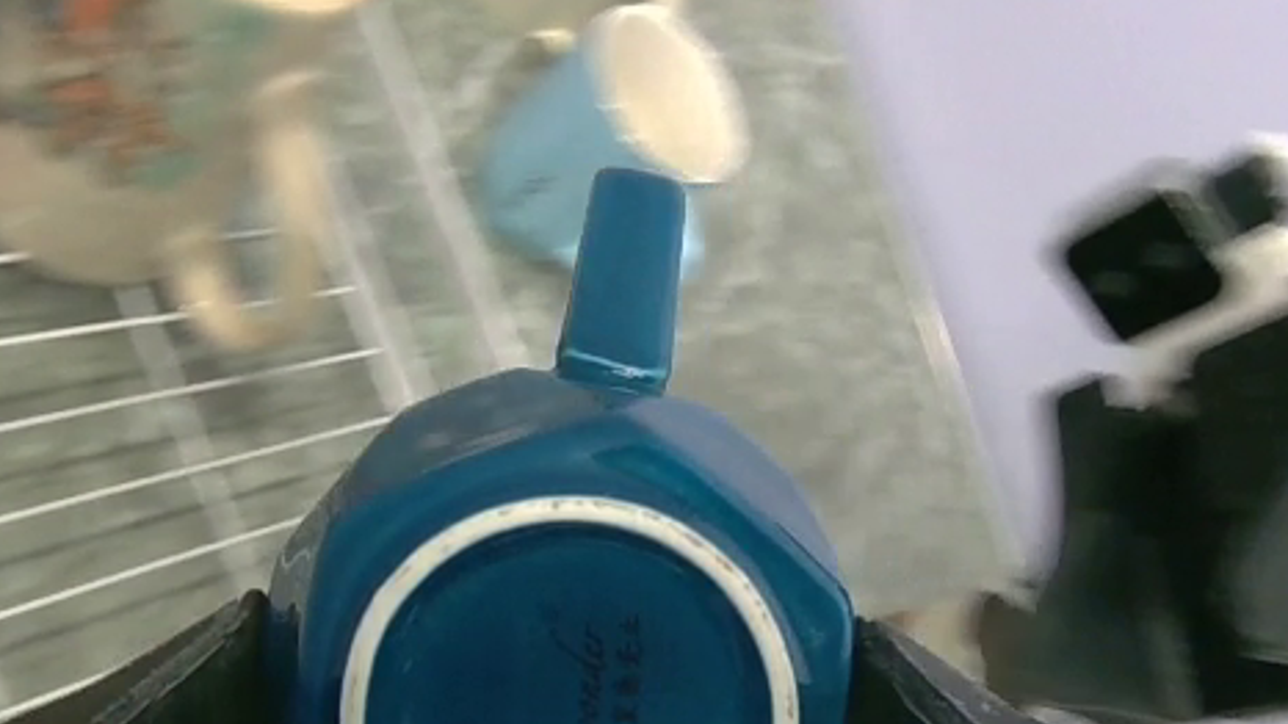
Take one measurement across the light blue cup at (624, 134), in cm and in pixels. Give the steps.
True size ≈ 12.5 cm
Edges: (515, 244), (711, 48)
Size in pixels = sqrt((711 - 515)^2 + (244 - 48)^2) = 277 px
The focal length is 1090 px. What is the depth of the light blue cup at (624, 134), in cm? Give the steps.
Depth = focal length * true size / size in pixels = 1090 * 12.5 / 277 = 49.2 cm
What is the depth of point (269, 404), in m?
0.425
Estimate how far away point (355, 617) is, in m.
0.109
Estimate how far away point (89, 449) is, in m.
0.376
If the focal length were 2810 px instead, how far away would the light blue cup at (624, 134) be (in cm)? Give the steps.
Depth = focal length * true size / size in pixels = 2810 * 12.5 / 277 = 126.8 cm
